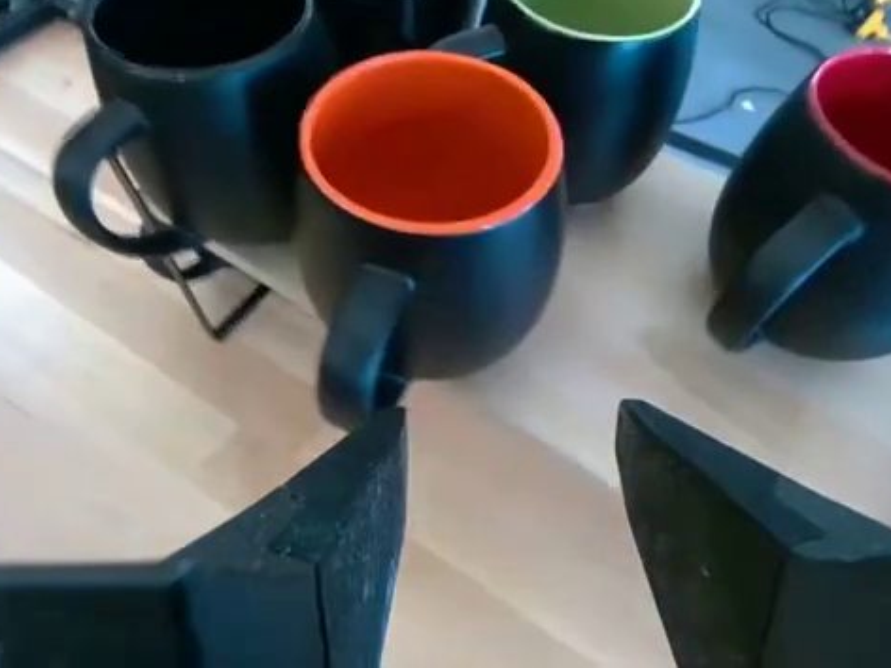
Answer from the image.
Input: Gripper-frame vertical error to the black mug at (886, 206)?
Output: 0.023 metres up
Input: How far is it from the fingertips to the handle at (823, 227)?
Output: 0.153 metres
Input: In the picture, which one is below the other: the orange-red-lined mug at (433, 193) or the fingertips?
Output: the fingertips
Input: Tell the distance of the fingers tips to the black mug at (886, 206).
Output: 0.165 metres
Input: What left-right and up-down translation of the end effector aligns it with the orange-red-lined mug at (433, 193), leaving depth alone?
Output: 0.020 metres left and 0.019 metres up
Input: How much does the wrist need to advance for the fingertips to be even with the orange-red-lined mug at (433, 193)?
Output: 0.154 metres
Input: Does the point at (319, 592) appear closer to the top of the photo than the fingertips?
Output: no
